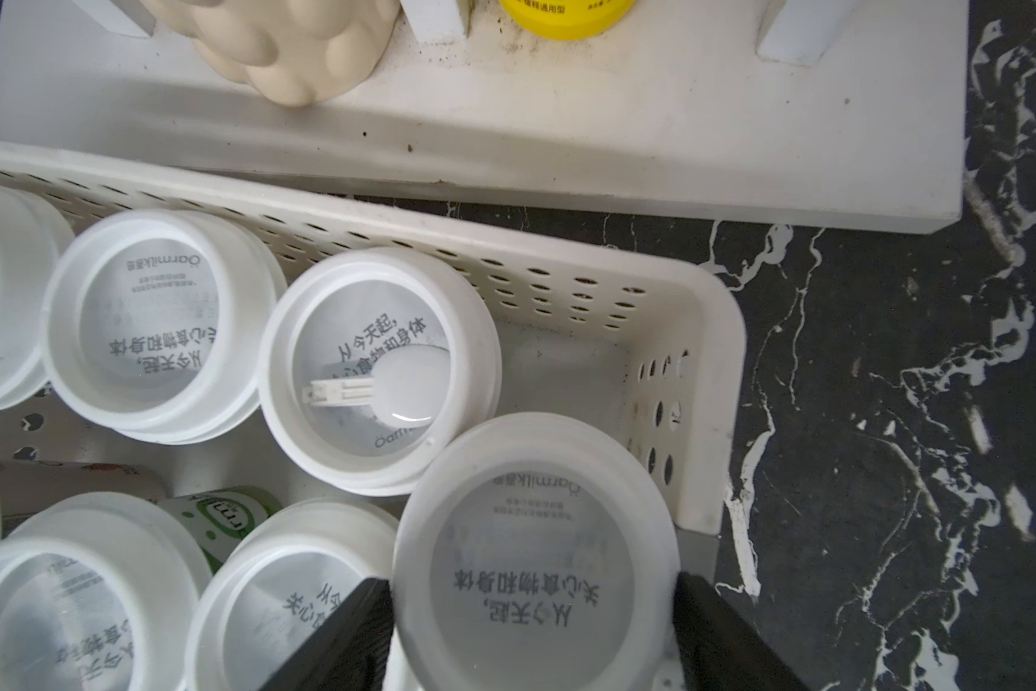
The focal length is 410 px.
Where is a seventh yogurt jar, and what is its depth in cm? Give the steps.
Location: (534, 577)
Opposite edges: (392, 568), (680, 568)
Apparent size = 680 − 392 = 288 px
Actual size ≈ 5.9 cm
Distance = focal length × actual size / apparent size = 410 × 5.9 / 288 = 8.4 cm
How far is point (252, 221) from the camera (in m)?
0.138
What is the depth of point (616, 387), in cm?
18.8
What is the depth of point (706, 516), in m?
0.104
